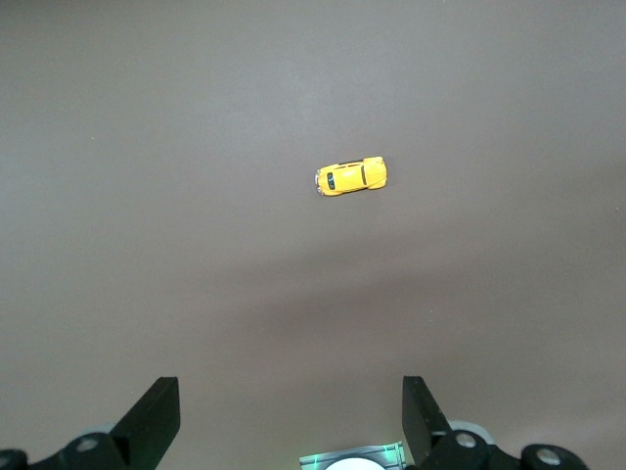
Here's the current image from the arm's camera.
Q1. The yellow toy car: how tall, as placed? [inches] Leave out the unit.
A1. 1.0

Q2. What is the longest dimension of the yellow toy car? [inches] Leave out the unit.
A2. 4.4

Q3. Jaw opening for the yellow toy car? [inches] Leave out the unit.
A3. 1.8

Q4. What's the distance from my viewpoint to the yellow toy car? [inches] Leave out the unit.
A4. 22.7

